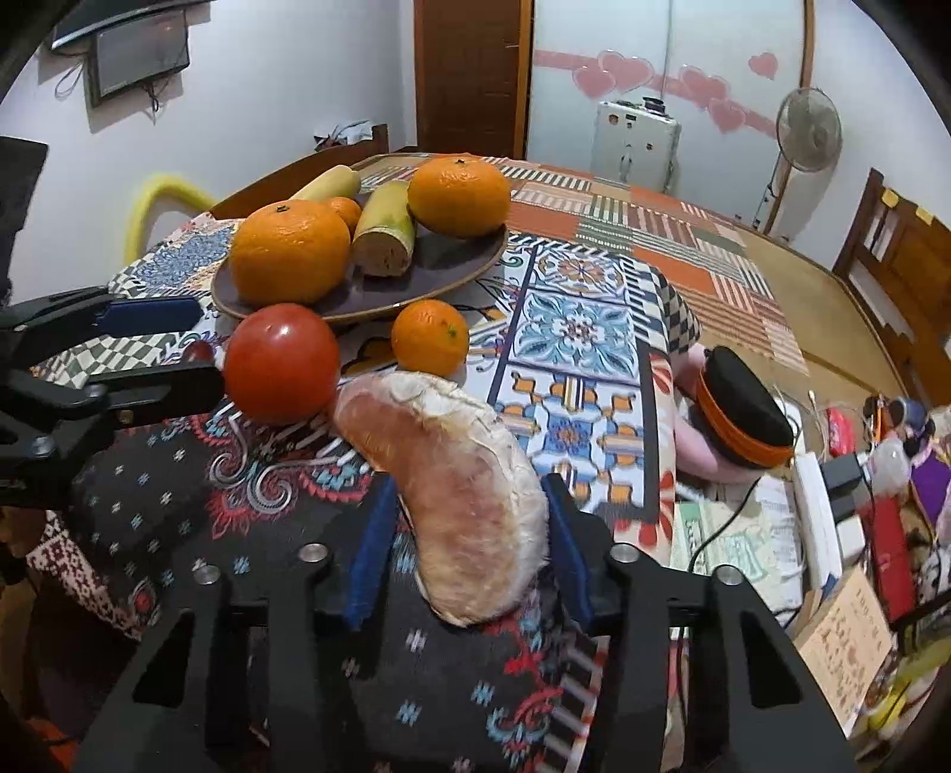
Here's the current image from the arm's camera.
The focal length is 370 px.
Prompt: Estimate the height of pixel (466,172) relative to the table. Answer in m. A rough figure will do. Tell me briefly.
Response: Pixel (466,172) is 0.06 meters above the table.

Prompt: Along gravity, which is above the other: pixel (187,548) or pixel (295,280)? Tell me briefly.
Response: Of pixel (187,548) and pixel (295,280), pixel (295,280) is higher.

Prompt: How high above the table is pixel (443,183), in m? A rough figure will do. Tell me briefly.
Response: Pixel (443,183) is 0.06 meters above the table.

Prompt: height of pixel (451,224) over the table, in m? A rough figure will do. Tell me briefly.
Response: Relative to the table, the height of pixel (451,224) is 0.03 meters.

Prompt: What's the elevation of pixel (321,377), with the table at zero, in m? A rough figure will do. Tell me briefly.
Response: Relative to the table, the height of pixel (321,377) is 0.03 meters.

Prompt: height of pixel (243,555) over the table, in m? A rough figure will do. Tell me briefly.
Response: Relative to the table, the height of pixel (243,555) is 0.00 meters.

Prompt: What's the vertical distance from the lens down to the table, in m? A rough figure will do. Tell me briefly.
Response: The camera is 0.12 meters above the table.

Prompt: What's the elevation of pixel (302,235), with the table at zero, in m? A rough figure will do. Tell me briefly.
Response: Pixel (302,235) is 0.06 meters above the table.

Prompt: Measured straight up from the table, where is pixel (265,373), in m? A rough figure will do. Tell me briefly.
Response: Relative to the table, the height of pixel (265,373) is 0.04 meters.

